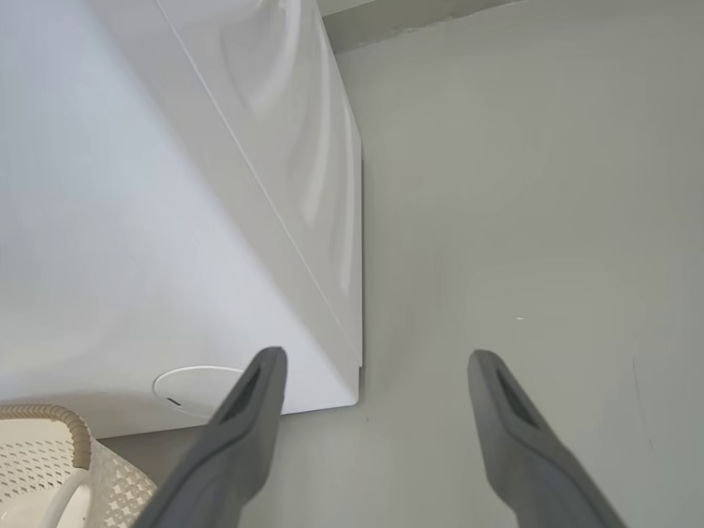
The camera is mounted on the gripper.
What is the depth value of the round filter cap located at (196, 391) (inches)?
I'd say 15.0 in.
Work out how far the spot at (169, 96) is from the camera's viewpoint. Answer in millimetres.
Roughly 198 mm.
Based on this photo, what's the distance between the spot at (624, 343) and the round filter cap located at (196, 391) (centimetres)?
Best guess: 36.3 cm.
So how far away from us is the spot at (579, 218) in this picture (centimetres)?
About 46.5 cm from the camera.
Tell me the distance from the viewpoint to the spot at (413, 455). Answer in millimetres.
Estimated at 374 mm.
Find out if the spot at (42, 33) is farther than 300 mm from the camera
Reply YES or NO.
NO
